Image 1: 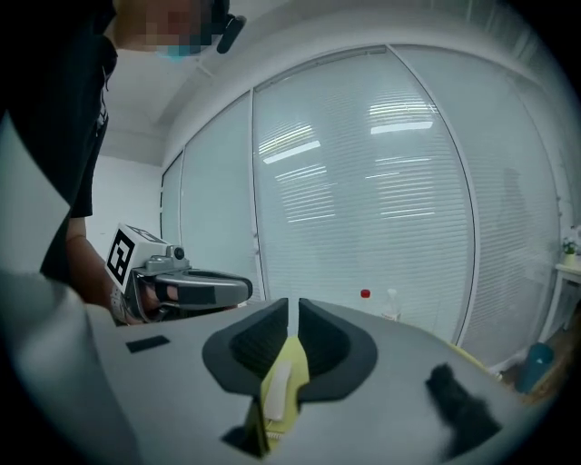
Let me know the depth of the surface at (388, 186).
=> 50.4 cm
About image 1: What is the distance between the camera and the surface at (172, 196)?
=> 139.5 cm
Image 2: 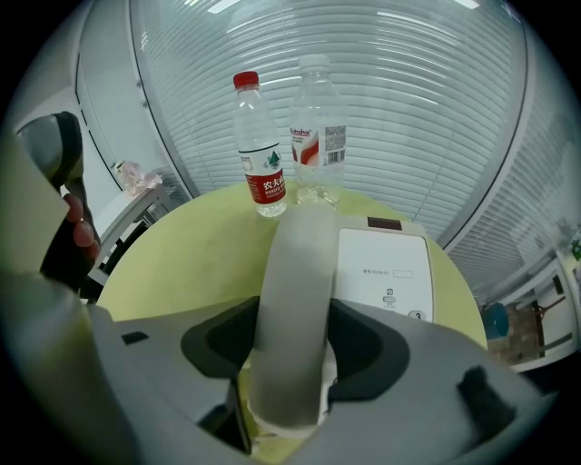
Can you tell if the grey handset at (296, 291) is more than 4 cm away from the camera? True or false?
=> true
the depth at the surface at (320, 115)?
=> 11.6 cm
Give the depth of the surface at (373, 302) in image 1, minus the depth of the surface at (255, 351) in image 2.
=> 46.5 cm
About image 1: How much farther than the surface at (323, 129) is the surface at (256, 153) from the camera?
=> 18.2 cm
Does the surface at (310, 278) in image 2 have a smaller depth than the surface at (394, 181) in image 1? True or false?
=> true
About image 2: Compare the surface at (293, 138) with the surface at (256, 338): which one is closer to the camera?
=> the surface at (256, 338)
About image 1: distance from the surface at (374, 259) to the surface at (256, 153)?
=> 89.7 cm
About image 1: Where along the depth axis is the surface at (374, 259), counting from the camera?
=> 54.7 cm
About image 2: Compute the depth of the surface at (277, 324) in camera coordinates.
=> 7.9 cm
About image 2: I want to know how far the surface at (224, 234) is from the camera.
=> 24.6 cm
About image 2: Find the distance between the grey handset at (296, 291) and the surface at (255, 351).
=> 5.5 cm
